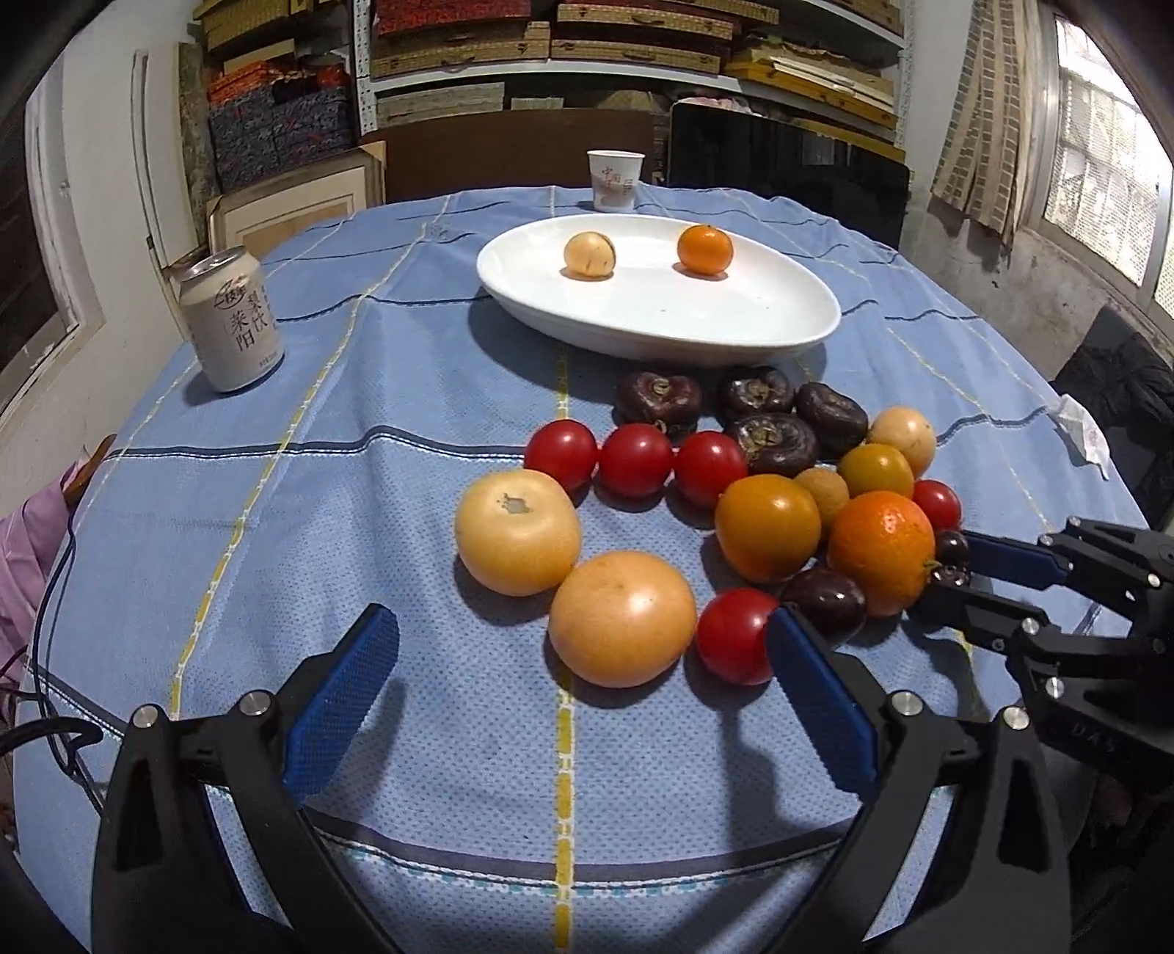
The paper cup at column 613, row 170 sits 47 centimeters from the camera.
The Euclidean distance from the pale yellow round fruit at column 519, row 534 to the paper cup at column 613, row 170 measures 53 centimeters.
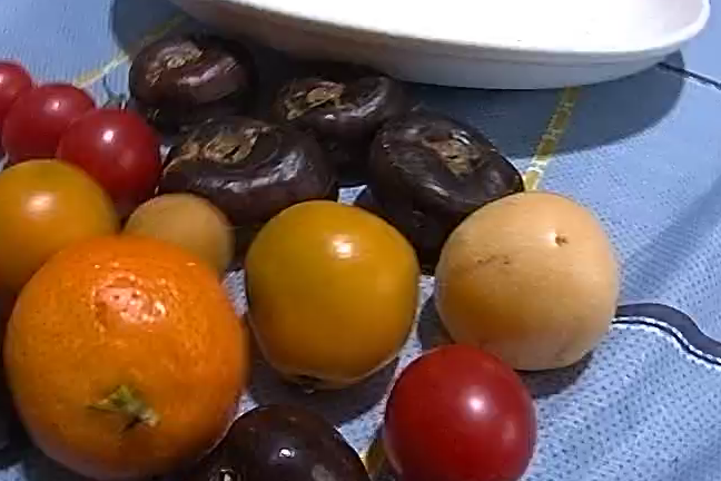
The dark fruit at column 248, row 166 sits 17 centimeters from the camera.
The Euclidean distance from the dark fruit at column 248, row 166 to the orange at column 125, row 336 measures 7 centimeters.
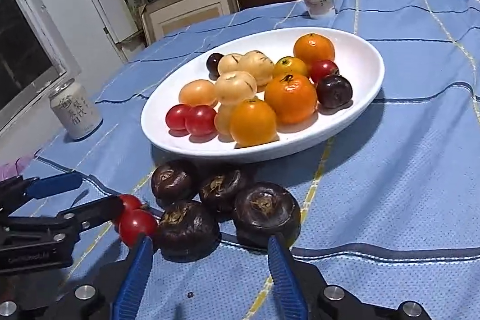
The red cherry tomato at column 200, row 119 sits 25 centimeters from the camera.
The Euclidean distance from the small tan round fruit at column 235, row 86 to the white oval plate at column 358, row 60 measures 14 centimeters.
